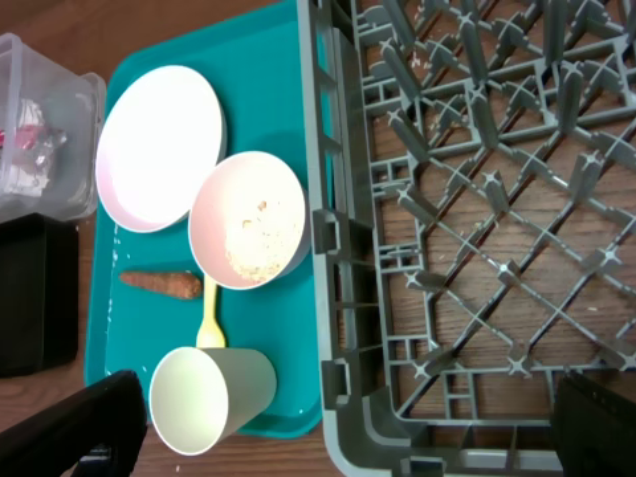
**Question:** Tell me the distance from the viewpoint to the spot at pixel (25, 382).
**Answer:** roughly 559 millimetres

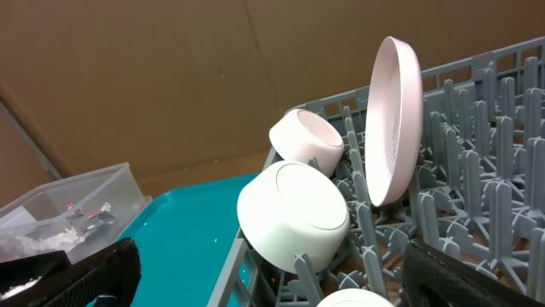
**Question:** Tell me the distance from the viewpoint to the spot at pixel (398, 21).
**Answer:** roughly 494 millimetres

